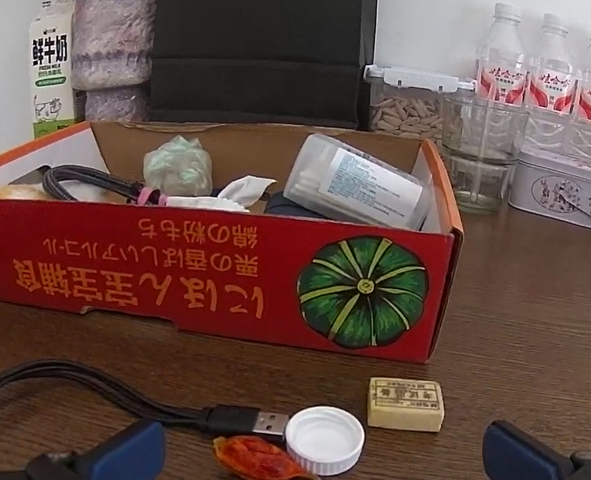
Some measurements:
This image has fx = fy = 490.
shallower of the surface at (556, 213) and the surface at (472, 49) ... the surface at (556, 213)
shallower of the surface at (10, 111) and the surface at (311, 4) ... the surface at (311, 4)
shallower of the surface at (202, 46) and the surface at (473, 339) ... the surface at (473, 339)
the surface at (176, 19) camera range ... 53.7 centimeters
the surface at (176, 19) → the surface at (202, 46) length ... 5.0 centimeters
